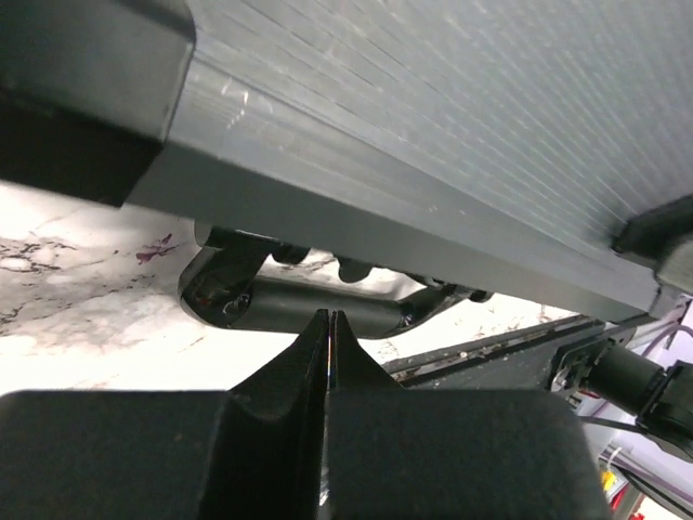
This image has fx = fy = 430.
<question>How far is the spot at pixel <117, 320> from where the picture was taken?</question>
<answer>Roughly 15.5 cm from the viewpoint.</answer>
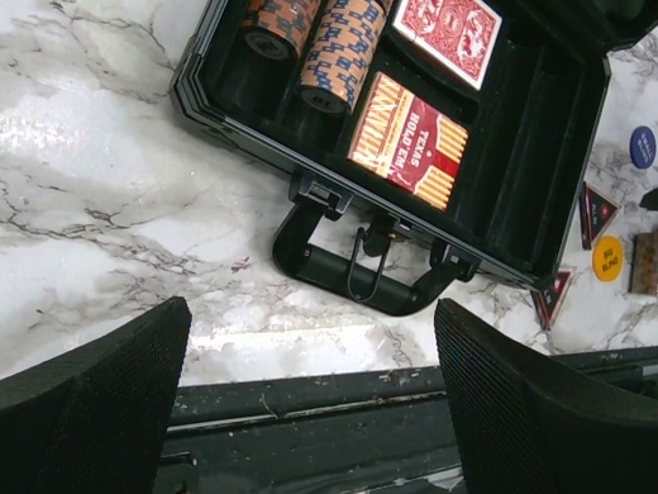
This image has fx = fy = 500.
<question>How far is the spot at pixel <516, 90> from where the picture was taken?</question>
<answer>Roughly 41.6 cm from the viewpoint.</answer>
